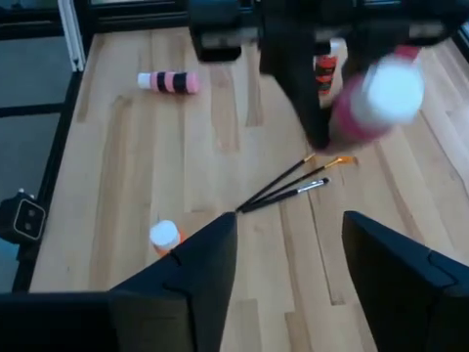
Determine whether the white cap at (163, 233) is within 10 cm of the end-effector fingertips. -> Nope.
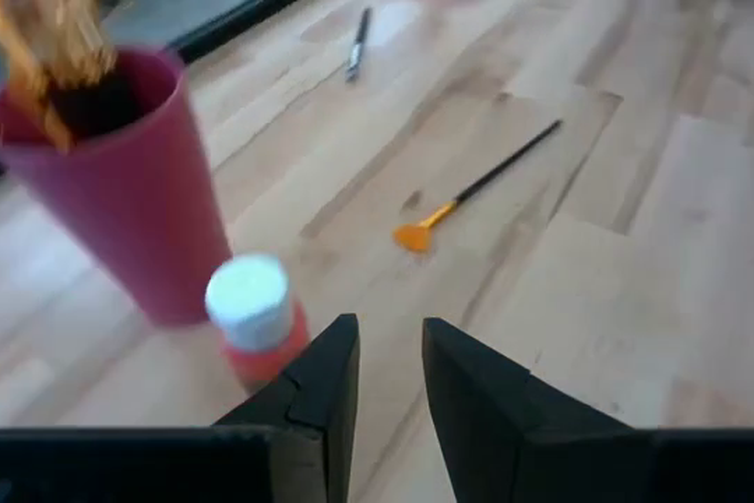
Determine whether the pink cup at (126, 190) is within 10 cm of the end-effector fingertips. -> Nope.
